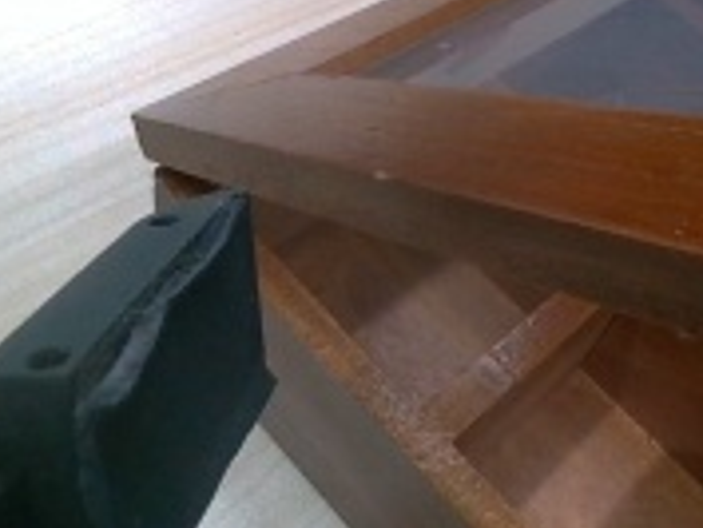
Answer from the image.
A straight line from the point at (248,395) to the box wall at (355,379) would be 1.3 inches long.
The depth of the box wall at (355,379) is 5.1 inches.
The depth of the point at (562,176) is 3.4 inches.
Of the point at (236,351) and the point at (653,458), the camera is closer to the point at (236,351).
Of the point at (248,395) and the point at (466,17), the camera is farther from the point at (466,17).
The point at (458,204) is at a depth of 3.6 inches.
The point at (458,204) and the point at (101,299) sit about 1.4 inches from each other.
